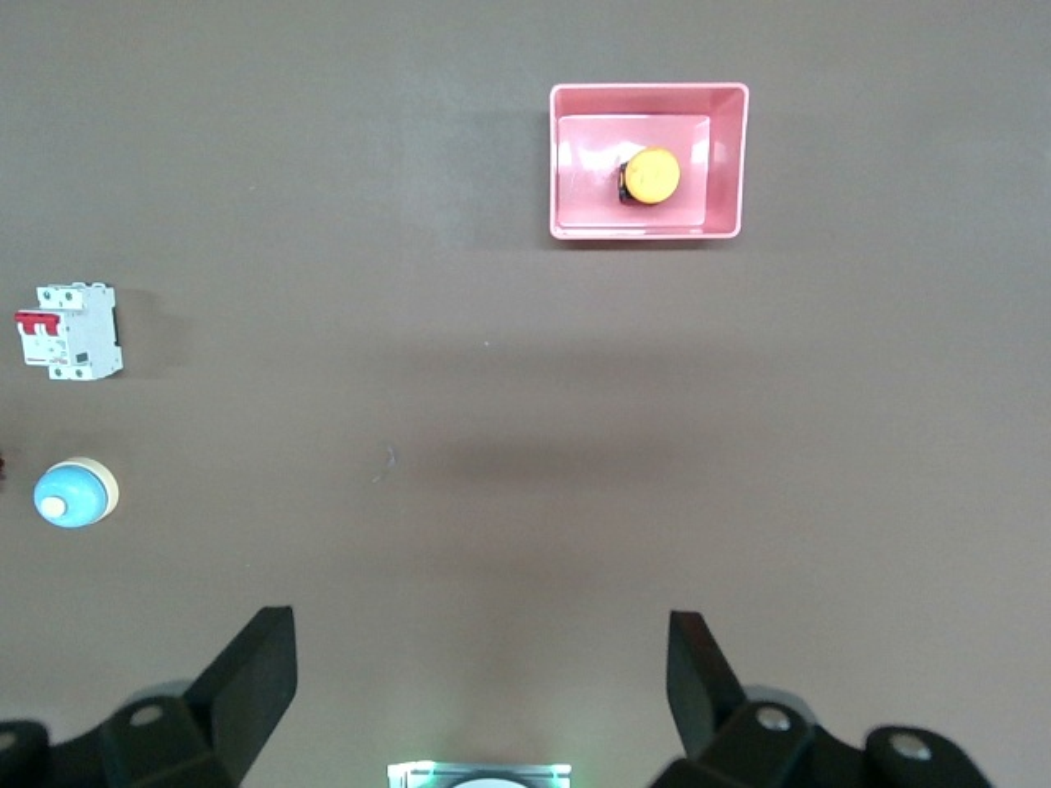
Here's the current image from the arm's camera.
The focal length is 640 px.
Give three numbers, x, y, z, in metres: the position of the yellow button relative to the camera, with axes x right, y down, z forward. (0.087, -0.161, 0.456)
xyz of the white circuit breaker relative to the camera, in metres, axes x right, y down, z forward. (-0.370, -0.049, 0.504)
